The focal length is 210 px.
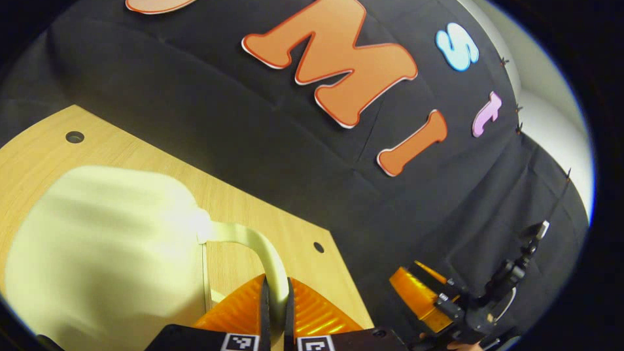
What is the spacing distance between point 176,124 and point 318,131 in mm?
386

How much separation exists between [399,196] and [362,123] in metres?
0.44

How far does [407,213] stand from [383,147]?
0.41 meters

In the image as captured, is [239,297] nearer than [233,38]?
Yes

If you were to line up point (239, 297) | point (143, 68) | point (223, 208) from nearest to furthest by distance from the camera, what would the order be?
point (239, 297)
point (143, 68)
point (223, 208)

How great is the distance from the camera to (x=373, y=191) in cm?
79.7

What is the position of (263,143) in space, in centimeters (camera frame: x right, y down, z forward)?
(-13.0, -10.1, 55.8)

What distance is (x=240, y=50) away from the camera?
0.37 metres

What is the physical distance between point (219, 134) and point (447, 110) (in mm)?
755

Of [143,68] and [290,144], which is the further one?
[290,144]

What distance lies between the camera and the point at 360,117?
55.5 cm

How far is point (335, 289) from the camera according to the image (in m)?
0.63

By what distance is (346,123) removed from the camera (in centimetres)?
56.0

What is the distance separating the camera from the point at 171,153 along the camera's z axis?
512 millimetres

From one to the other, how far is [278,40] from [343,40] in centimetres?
15.0

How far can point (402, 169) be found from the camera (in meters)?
0.74

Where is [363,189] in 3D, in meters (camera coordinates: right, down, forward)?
(0.196, 0.057, 0.775)

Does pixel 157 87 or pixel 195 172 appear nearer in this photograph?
pixel 157 87

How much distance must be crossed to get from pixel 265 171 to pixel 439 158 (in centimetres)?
68.2

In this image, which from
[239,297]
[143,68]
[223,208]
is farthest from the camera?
[223,208]

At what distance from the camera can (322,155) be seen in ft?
2.05

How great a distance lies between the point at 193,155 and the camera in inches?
21.16

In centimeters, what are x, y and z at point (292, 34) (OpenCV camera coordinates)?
(-2.6, -35.9, 36.8)
